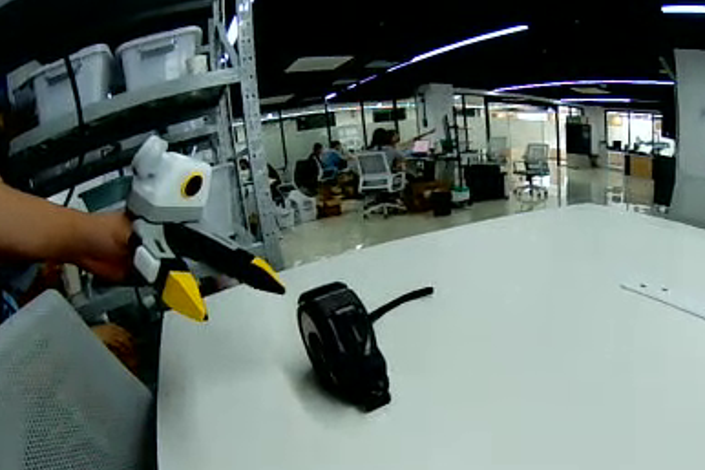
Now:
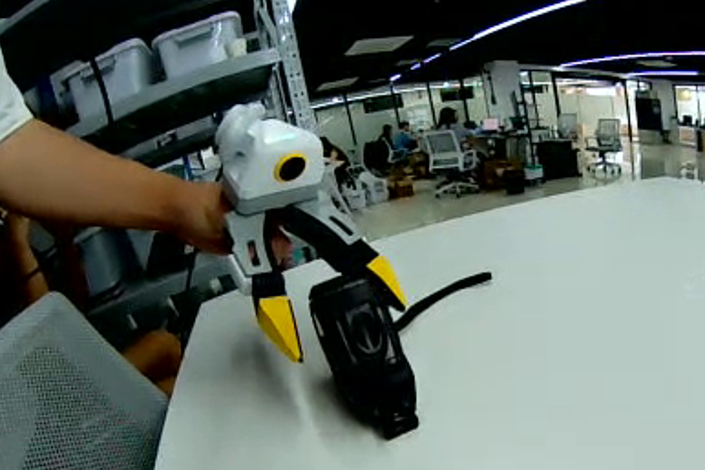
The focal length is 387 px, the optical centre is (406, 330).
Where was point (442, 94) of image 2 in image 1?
[375, 114]
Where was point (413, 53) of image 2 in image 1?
[351, 73]
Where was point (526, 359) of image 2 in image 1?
[470, 353]
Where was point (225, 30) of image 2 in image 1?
[186, 44]
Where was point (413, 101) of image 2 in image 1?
[346, 120]
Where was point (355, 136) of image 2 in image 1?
[286, 153]
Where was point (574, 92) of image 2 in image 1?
[505, 116]
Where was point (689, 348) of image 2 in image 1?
[602, 342]
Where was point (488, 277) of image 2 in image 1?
[431, 291]
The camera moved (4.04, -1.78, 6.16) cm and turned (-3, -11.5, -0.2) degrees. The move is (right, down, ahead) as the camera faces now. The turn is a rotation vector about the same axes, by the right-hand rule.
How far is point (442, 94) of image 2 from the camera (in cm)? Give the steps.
In image 1: (375, 114)
Lens distortion: too large to triangulate
Depth ≈ 524.8 cm
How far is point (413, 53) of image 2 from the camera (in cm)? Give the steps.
In image 1: (351, 73)
Lens distortion: too large to triangulate
Depth ≈ 487.3 cm
